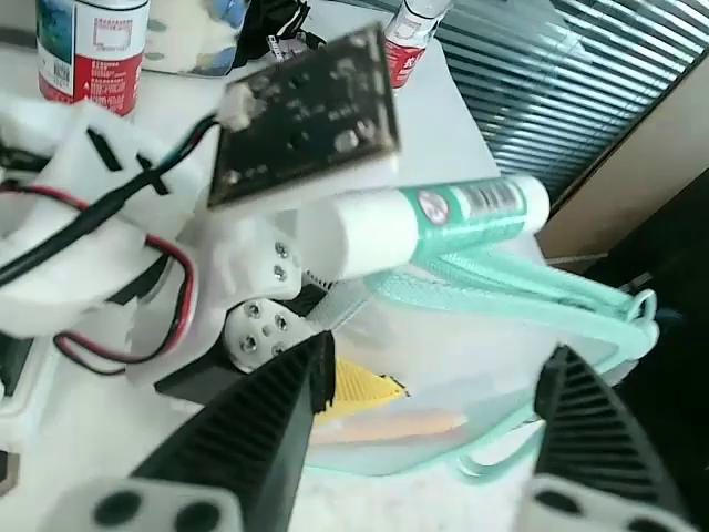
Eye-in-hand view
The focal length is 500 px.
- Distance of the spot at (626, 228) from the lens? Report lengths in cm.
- Depth: 135.6 centimeters.
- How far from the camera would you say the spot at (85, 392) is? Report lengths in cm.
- The spot at (85, 392) sits about 28.8 centimeters away.
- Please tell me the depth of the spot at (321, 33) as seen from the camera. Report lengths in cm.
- That's 59.3 centimeters.
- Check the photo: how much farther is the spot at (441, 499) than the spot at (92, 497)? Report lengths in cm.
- Estimated 29.2 centimeters.
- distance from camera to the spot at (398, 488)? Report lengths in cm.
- Maybe 35.6 centimeters.
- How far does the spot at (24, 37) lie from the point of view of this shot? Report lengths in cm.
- 38.7 centimeters, roughly.
